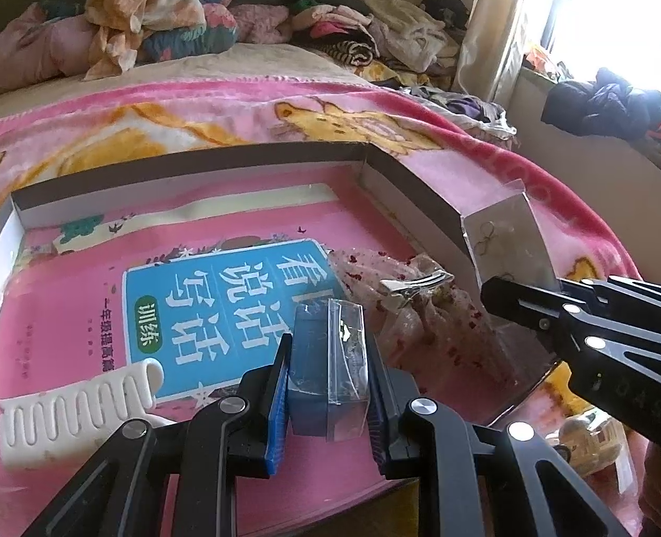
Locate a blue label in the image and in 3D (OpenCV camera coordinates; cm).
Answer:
[216, 301], at (-5.8, 1.7, 15.8)

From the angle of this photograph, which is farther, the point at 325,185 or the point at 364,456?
the point at 325,185

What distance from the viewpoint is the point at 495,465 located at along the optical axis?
0.204 feet

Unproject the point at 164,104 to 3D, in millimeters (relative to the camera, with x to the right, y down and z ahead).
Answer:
(-228, -226, 363)

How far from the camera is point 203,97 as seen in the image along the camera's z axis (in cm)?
43.0

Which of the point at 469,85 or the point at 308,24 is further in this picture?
the point at 469,85

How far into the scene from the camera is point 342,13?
3.797 ft

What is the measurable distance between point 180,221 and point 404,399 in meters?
0.184

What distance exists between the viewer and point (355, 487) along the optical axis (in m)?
0.107

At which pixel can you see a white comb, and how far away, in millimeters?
(74,406), 72 millimeters

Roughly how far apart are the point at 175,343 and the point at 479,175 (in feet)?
1.249

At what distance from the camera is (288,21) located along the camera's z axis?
124.9 centimetres

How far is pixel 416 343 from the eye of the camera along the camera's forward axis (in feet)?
0.450

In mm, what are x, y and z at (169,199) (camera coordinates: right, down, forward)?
(-118, -51, 214)

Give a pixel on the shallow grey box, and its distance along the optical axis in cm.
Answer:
(400,180), 24.3 cm

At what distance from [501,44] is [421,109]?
4.251 ft

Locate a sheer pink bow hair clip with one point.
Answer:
(411,290)

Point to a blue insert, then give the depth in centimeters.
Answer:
[329,369], 9.6 centimeters

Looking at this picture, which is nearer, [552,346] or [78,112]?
[552,346]

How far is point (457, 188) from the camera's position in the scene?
1.061 feet

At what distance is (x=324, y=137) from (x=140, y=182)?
0.723ft

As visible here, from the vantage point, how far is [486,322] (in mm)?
145
